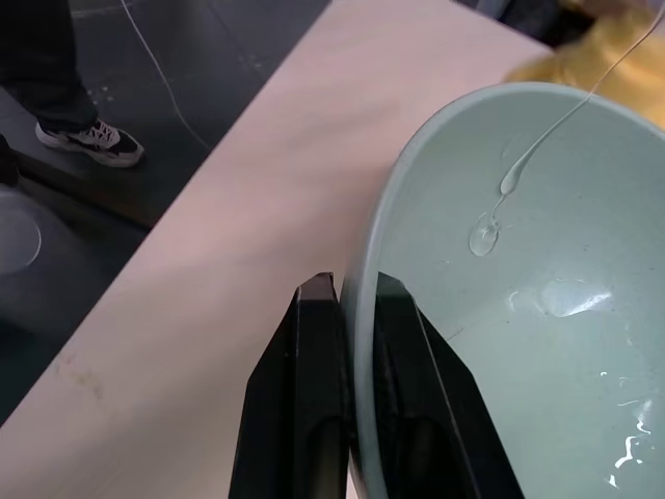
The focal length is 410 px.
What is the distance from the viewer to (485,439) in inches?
2.25

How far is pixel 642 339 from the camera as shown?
0.14 meters

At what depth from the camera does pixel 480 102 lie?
0.290 ft

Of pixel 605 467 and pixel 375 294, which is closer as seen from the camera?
pixel 375 294

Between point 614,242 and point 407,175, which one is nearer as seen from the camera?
point 407,175

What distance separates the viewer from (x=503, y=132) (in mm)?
105

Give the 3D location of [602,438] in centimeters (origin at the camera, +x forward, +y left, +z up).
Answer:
(13.5, -9.2, -6.3)

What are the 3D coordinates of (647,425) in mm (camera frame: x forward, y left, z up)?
(134, -106, -59)

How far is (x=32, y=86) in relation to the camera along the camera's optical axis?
2.758ft

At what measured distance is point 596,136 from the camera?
0.12 meters

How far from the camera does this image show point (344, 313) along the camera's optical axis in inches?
2.99

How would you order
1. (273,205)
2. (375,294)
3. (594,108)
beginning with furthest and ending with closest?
(273,205) > (594,108) > (375,294)

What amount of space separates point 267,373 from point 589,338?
0.409ft

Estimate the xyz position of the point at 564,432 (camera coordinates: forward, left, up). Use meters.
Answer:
(0.134, -0.079, -0.061)

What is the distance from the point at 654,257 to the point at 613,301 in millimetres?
19

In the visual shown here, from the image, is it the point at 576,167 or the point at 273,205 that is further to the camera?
the point at 273,205

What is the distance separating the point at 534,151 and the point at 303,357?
94 millimetres

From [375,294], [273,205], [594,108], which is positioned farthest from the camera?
[273,205]

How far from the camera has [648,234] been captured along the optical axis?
0.13m

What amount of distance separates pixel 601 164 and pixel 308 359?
0.11 metres

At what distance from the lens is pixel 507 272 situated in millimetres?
134

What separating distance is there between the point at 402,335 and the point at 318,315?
0.01m

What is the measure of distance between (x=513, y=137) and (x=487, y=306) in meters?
0.06
